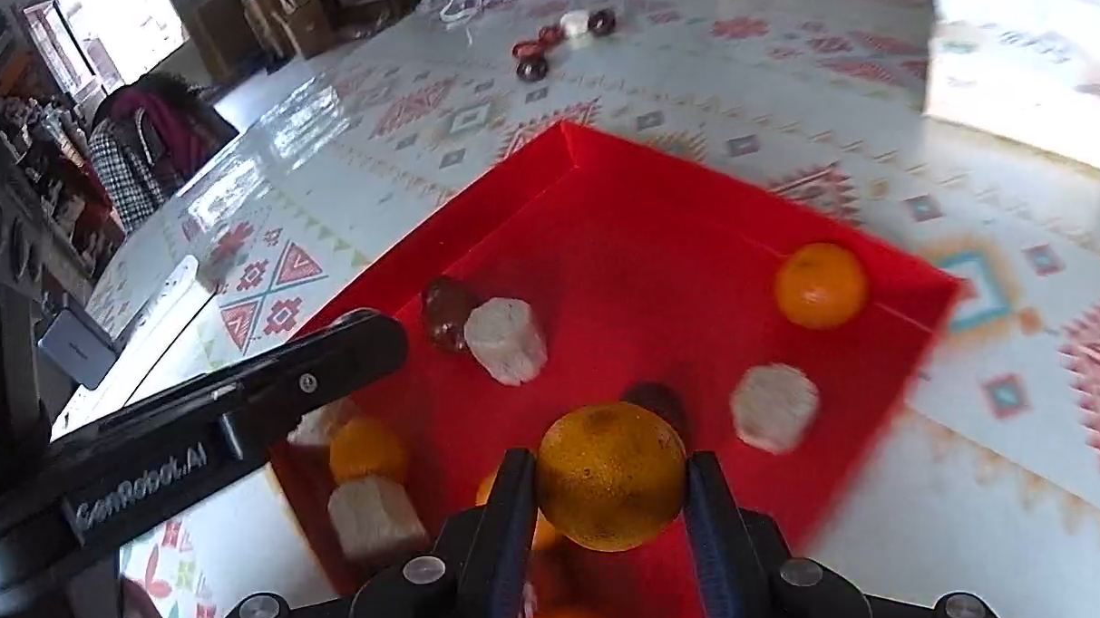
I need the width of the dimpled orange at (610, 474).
approximately 3.1 cm
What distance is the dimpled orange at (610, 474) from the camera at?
approximately 10.8 cm
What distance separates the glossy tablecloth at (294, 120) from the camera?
approximately 56.3 cm
